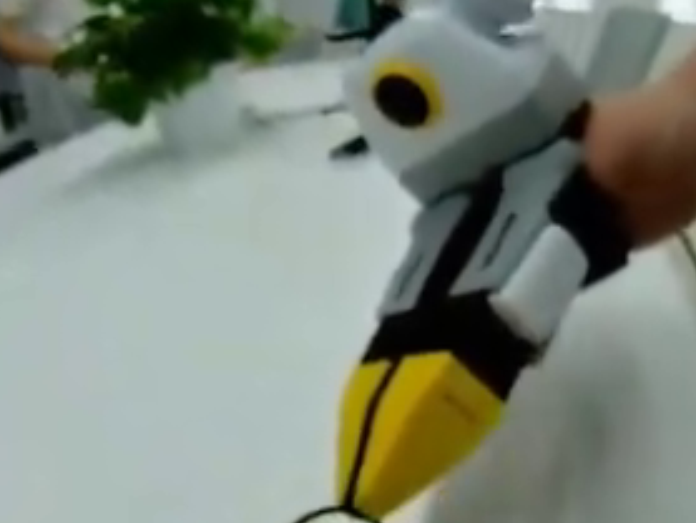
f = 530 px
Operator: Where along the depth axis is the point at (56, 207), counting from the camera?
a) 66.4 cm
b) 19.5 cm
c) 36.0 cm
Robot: a
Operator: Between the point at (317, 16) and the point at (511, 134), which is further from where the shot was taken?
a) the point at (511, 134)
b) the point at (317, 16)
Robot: b
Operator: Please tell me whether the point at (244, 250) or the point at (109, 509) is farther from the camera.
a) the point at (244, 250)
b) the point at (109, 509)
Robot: a
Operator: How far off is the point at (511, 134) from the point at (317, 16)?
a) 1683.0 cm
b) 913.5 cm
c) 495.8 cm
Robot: c
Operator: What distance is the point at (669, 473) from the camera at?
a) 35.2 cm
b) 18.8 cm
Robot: b
